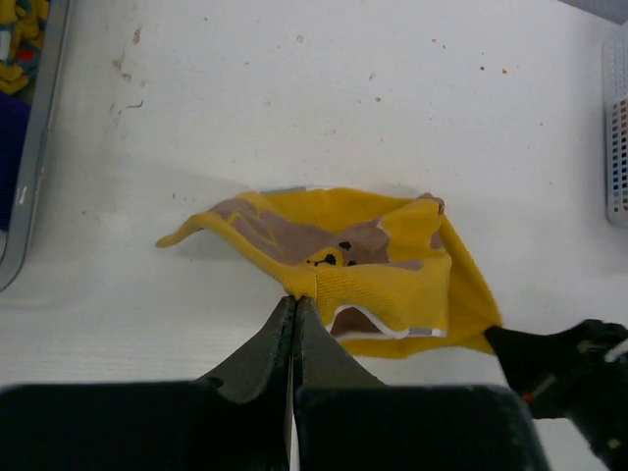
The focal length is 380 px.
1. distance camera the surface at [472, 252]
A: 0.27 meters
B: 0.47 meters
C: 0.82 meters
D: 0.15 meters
B
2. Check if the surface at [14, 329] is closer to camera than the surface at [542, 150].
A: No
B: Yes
B
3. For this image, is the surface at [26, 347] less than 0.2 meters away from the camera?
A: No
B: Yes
A
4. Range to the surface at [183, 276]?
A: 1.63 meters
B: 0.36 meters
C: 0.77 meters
B
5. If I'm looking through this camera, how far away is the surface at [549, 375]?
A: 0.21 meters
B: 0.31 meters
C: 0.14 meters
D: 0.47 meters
B
